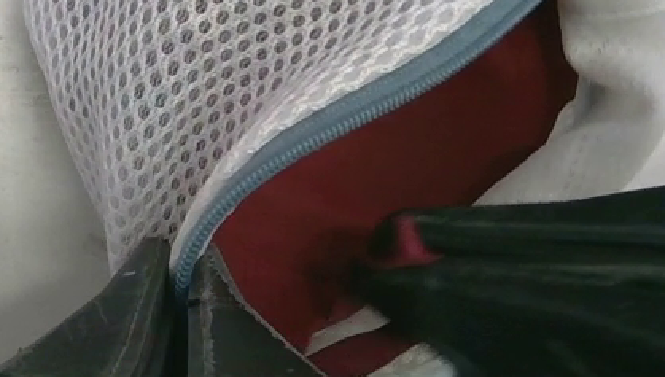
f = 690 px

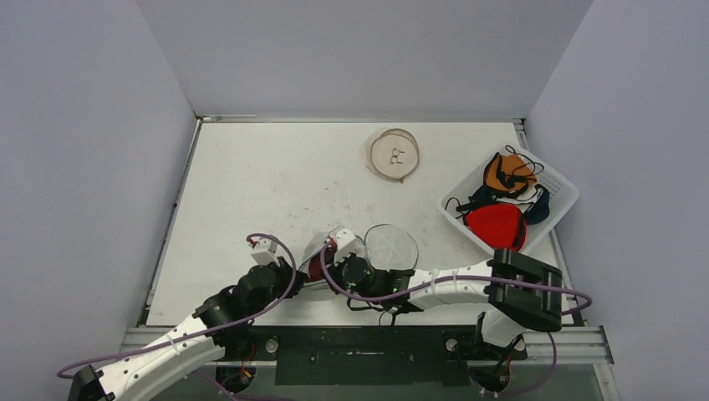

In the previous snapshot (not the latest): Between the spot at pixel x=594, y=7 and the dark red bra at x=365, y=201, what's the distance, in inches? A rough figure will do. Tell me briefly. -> Roughly 3 inches.
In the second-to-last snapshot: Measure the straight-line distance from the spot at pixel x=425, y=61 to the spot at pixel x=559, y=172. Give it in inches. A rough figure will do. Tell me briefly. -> About 4 inches, straight-line.
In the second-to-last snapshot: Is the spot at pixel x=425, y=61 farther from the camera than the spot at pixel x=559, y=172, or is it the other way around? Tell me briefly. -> The spot at pixel x=559, y=172, by depth.
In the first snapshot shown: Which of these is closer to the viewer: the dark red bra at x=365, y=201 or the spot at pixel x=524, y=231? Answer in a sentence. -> That would be the spot at pixel x=524, y=231.
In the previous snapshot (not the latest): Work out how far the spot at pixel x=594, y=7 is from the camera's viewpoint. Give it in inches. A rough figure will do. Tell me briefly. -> 8 inches from the camera.
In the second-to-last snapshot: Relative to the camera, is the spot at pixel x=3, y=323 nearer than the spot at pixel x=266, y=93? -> no
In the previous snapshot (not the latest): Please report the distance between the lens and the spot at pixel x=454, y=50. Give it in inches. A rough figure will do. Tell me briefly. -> 5 inches or so.
